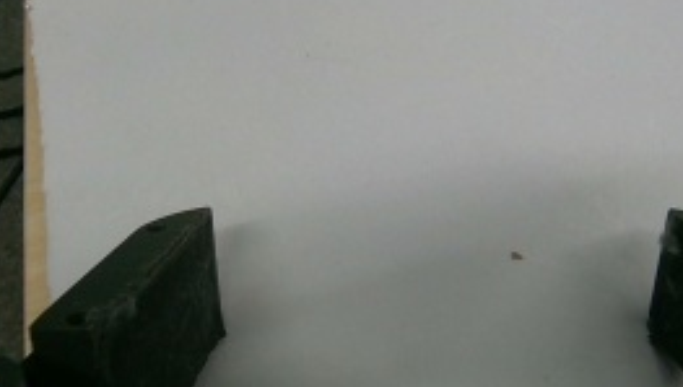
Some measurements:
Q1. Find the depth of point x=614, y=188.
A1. Approximately 11.1 cm.

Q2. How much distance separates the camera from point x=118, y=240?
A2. 11.6 cm or so.

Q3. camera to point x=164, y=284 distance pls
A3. Approximately 7.5 cm.

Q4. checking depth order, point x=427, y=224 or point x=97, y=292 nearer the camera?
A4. Point x=97, y=292, it seems.

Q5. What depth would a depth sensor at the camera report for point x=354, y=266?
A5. That's 10.9 cm.

